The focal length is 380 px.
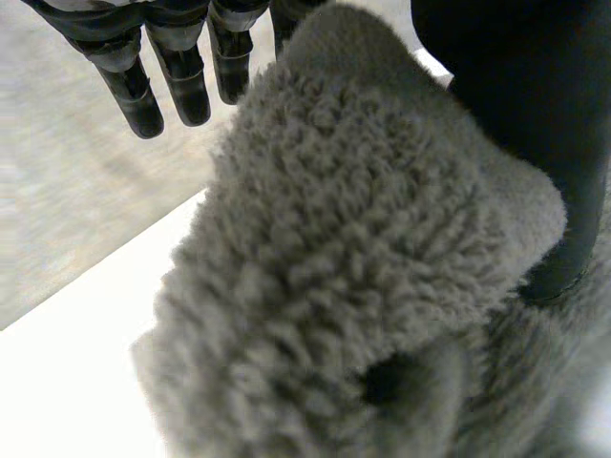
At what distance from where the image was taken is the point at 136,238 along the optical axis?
0.62 meters

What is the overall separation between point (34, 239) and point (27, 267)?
1.66 inches

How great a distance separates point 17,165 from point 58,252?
13.6 centimetres

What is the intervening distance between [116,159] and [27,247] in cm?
18.3

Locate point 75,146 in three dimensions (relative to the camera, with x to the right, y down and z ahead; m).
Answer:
(-0.351, -0.131, 0.566)

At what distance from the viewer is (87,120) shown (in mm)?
570

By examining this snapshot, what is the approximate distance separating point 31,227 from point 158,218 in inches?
7.04

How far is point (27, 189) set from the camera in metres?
0.54

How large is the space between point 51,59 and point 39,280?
32.5 centimetres

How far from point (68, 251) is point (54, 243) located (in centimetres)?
2.1

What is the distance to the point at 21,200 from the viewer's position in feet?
1.76

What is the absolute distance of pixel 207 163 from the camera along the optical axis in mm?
676

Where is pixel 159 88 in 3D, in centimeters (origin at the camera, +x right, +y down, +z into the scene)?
(-24.3, -23.9, 61.8)

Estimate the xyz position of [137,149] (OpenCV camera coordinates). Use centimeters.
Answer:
(-27.6, -13.6, 61.2)

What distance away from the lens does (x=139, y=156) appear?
0.61 m

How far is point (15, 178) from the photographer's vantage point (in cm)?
53.1

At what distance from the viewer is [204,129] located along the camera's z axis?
665 mm

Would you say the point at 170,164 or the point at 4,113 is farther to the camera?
the point at 170,164

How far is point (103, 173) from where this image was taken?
58.9 centimetres
